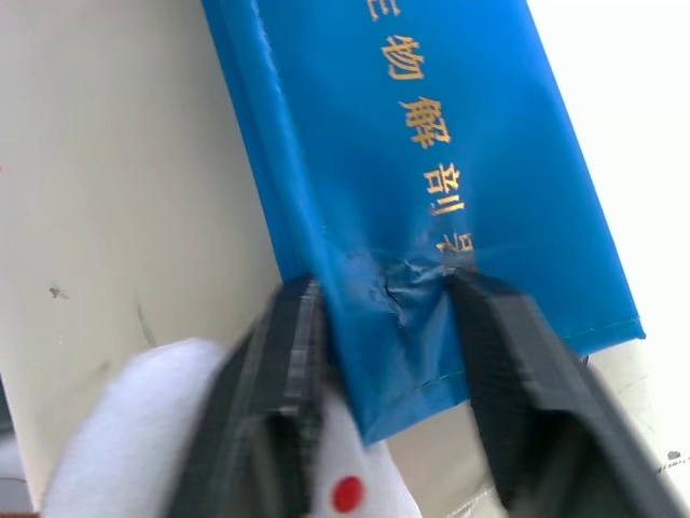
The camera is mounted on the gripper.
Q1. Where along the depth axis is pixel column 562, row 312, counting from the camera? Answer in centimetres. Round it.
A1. ~10 cm

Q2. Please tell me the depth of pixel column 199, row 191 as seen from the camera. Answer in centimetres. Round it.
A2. ~11 cm

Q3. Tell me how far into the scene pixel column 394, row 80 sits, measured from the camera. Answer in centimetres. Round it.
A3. ~10 cm

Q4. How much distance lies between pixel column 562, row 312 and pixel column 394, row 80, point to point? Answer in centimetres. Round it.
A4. ~7 cm

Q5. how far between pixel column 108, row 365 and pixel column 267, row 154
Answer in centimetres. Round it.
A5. ~6 cm

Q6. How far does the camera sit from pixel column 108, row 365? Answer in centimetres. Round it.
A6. ~10 cm

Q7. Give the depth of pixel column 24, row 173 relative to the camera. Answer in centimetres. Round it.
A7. ~10 cm

